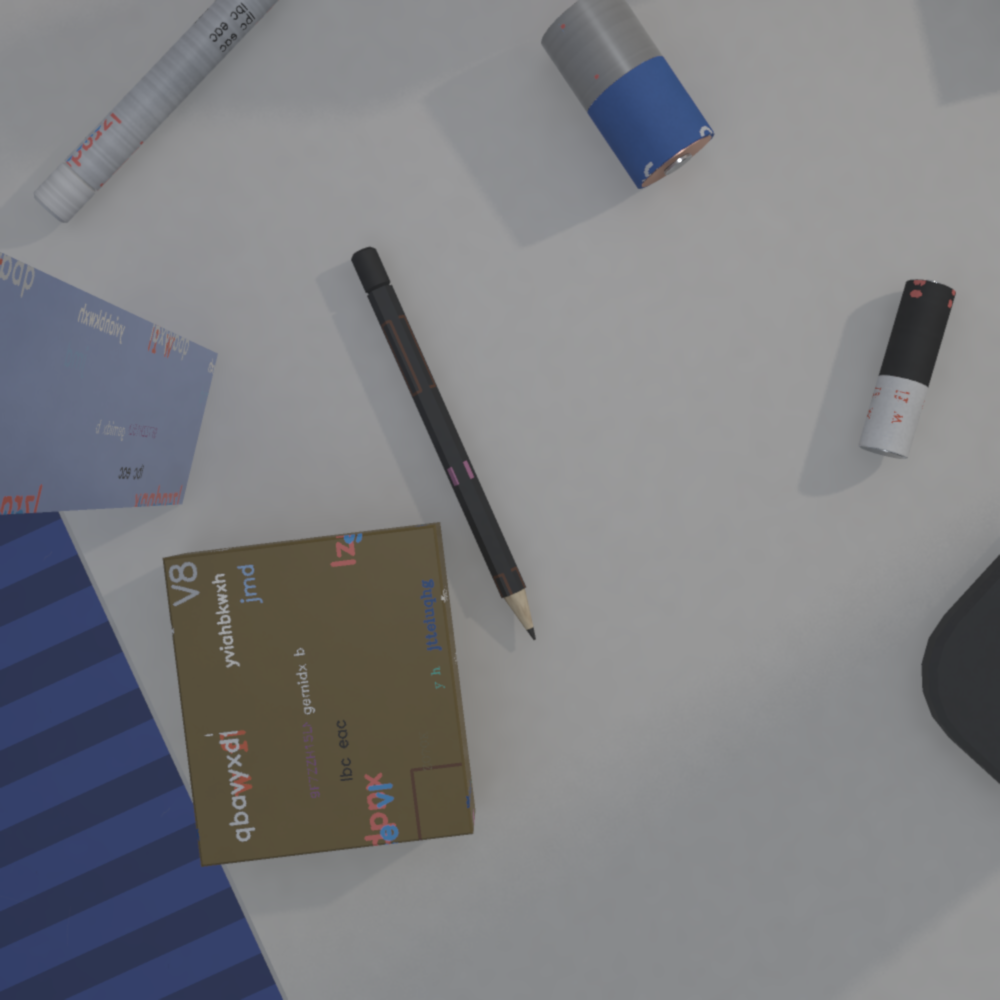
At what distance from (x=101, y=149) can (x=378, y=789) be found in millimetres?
197

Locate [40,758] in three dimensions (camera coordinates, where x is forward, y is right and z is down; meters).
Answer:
(1.008, -0.372, 0.209)

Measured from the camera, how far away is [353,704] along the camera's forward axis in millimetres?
341

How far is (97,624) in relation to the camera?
1.007 metres

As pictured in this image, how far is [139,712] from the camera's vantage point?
1008 mm

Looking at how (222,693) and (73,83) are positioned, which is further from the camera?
(73,83)

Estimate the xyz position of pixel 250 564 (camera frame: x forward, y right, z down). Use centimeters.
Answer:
(34.1, -6.8, 1.8)

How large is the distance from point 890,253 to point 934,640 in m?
0.114

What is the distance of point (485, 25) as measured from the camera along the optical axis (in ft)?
1.201

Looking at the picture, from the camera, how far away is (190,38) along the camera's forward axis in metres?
0.354

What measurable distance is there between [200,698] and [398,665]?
5.5cm

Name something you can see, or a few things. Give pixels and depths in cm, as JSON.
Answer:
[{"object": "battery", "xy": [627, 88], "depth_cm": 34.1}]

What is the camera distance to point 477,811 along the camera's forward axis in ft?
1.210

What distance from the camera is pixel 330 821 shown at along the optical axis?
0.342m

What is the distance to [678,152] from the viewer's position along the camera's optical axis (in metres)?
0.341

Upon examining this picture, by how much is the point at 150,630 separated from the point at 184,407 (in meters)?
0.070

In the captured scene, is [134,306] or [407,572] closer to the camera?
[407,572]

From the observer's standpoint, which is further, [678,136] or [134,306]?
[134,306]
